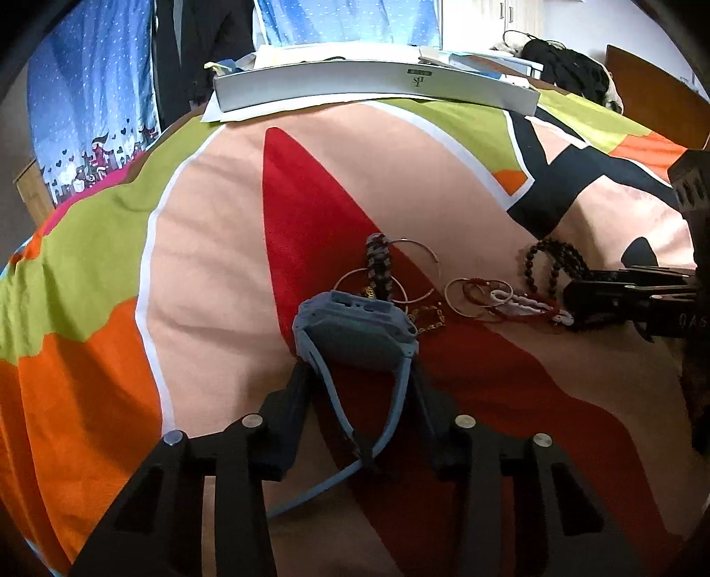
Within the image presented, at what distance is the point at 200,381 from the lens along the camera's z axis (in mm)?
111

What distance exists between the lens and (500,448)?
66 millimetres

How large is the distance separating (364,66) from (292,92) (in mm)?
66

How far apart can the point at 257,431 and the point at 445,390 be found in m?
0.087

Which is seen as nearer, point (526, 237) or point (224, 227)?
point (224, 227)

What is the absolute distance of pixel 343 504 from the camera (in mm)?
79

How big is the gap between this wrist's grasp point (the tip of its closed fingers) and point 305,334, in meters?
0.034

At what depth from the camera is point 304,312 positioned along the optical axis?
0.379 feet

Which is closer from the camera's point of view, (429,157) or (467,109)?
(429,157)

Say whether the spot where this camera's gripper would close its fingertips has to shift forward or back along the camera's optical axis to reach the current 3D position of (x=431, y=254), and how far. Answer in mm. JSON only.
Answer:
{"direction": "forward", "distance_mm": 37}

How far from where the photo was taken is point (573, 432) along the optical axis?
8.6cm

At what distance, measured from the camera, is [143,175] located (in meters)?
0.183

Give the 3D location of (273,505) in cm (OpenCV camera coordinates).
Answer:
(-3.2, 8.1, 8.0)

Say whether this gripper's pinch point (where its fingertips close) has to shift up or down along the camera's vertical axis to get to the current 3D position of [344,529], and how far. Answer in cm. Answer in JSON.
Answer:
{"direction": "down", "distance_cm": 4.5}

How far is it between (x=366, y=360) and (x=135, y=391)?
13.2 cm

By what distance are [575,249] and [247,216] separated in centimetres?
23.8

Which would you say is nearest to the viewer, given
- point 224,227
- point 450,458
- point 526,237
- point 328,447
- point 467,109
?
point 450,458

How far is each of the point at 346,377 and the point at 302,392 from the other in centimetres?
2.9

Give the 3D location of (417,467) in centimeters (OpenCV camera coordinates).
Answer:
(2.4, 6.7, 9.1)

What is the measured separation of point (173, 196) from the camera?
0.140 metres

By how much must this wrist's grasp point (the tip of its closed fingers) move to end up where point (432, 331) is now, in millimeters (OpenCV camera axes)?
(42, -17, 13)

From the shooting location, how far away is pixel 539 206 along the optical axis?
0.182 metres

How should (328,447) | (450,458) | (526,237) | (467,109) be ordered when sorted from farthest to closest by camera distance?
(467,109) → (526,237) → (328,447) → (450,458)

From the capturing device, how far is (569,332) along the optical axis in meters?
0.125

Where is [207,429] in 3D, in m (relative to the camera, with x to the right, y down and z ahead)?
(-0.069, 0.061, 0.102)

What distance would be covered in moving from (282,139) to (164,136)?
0.243m

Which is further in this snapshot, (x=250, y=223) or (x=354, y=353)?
(x=250, y=223)
